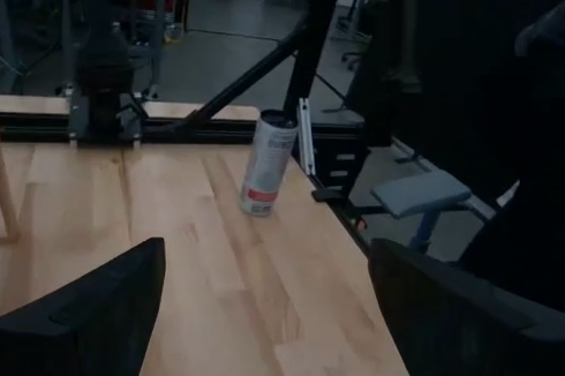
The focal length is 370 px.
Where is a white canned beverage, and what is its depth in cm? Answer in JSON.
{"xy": [277, 128], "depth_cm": 49.4}
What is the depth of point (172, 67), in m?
3.499
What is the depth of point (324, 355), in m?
0.410
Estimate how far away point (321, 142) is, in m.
0.808
